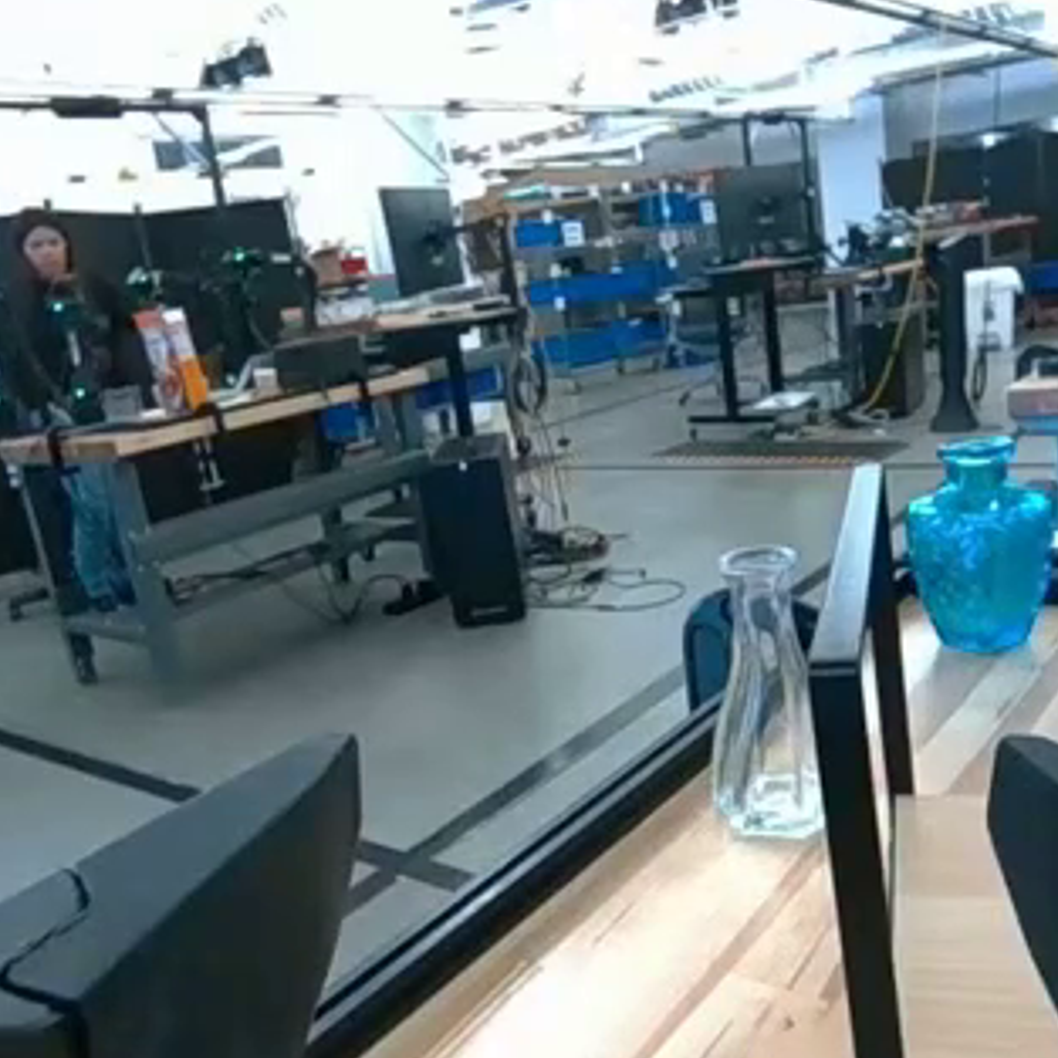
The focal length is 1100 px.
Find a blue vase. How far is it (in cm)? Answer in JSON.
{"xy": [985, 518], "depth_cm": 65.5}
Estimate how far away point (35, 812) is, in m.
2.769
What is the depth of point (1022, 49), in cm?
437.0
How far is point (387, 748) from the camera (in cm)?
291.1
